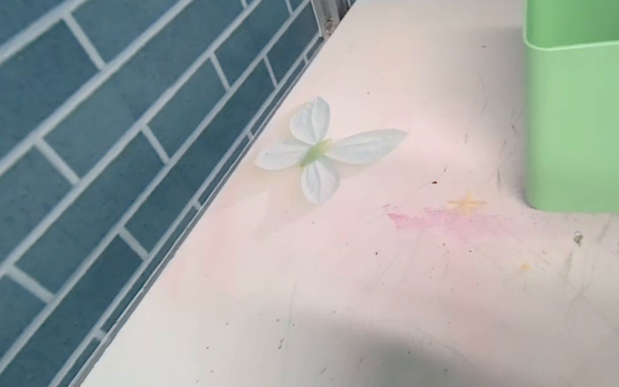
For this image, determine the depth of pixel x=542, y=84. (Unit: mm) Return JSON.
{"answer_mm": 178}
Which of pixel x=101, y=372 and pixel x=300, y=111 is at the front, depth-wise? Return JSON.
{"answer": "pixel x=101, y=372"}
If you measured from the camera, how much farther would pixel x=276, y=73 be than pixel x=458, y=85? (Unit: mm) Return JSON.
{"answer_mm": 142}
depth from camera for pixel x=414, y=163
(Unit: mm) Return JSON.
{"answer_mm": 302}
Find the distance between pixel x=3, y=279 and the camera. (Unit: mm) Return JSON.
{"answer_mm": 294}
